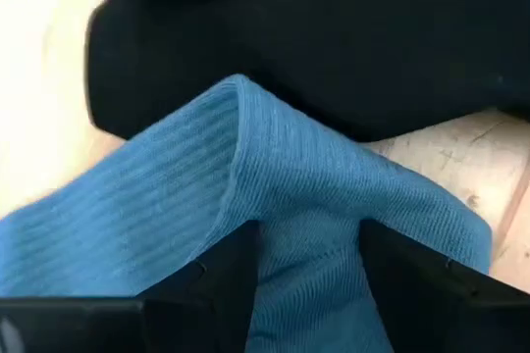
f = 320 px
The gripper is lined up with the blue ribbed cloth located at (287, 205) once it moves 0.008 m to the left and 0.012 m up.
